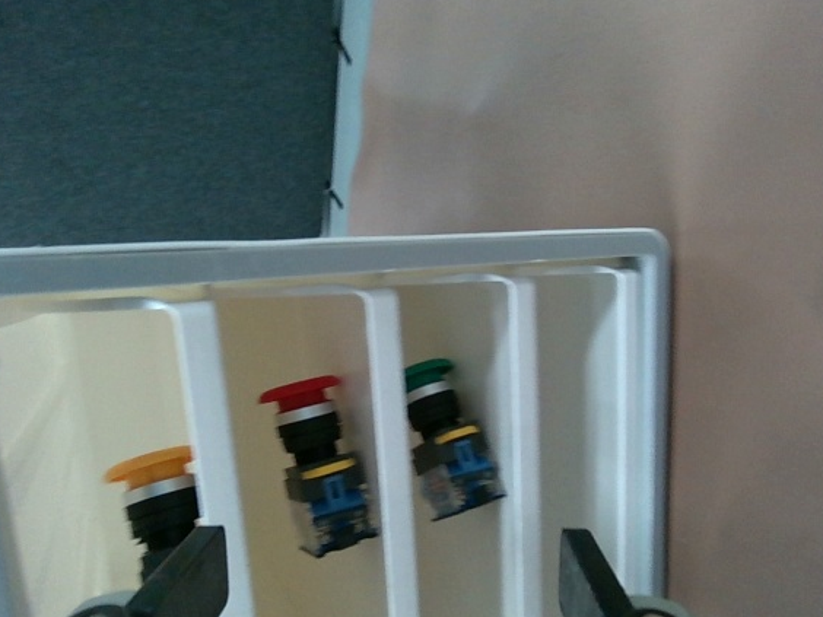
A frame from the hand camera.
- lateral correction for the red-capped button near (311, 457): Left: 4.3cm.
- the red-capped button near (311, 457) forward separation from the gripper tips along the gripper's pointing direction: 9.1cm.
